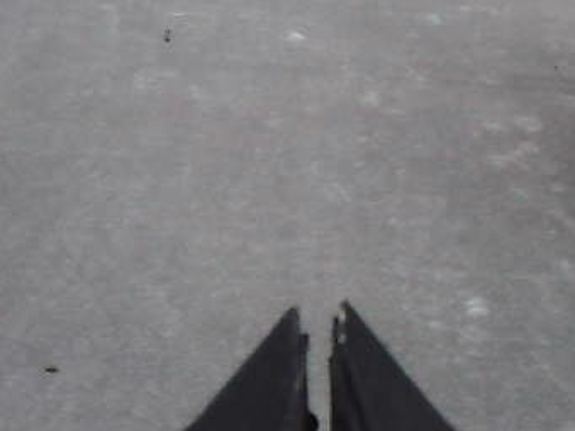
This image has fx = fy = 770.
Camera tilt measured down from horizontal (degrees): 38
